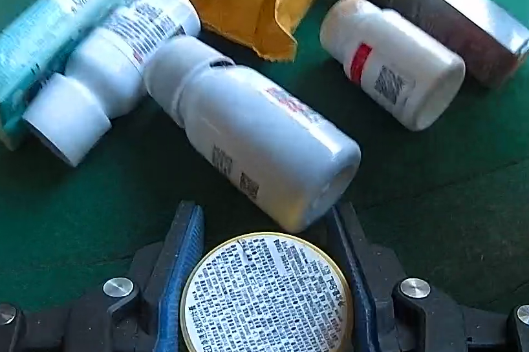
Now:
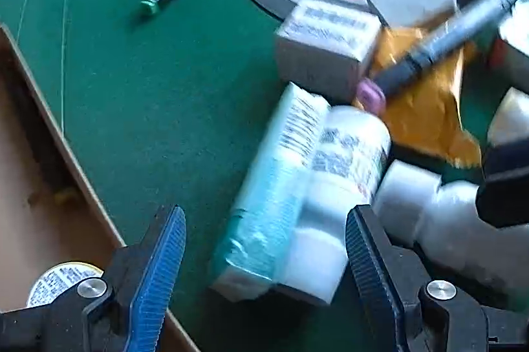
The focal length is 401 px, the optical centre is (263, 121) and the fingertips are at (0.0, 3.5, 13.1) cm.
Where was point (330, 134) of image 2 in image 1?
[131, 0]
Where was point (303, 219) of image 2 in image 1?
[68, 66]
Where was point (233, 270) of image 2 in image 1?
out of view
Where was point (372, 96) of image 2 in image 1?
out of view
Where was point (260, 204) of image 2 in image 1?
[17, 30]
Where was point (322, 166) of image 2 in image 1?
[107, 25]
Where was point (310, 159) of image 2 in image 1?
[86, 11]
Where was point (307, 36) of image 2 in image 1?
out of view
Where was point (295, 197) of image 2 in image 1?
[53, 35]
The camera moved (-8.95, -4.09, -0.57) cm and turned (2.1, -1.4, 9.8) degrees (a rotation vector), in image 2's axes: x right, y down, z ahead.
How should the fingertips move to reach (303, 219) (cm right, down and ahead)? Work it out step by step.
In image 1: (68, 66)
Lens distortion: too large to triangulate
Estimated depth ≈ 14.7 cm
Right of the camera = (x - centre x) × depth / focal length = (303 - 263) × 14.7 / 401 = 1.5 cm
Down from the camera = (y - centre y) × depth / focal length = (219 - 121) × 14.7 / 401 = 3.6 cm
From the fingertips = (right, down, depth) - fingertips = (1.5, 3.6, 14.7) - (0.0, 3.5, 13.1) = (1.5, 0.1, 1.6) cm
Is that point where the fingertips would close? no
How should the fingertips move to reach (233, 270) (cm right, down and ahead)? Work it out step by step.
In image 1: out of view, so can't triangulate
Estimated depth ≈ 12.1 cm
Right of the camera ≈ -1.0 cm
Down from the camera ≈ 4.7 cm
From the fingertips = (right, down, depth) - fingertips = (-1.0, 4.7, 12.1) - (0.0, 3.5, 13.1) = (-1.0, 1.2, -1.0) cm
Is that point where the fingertips would close? yes
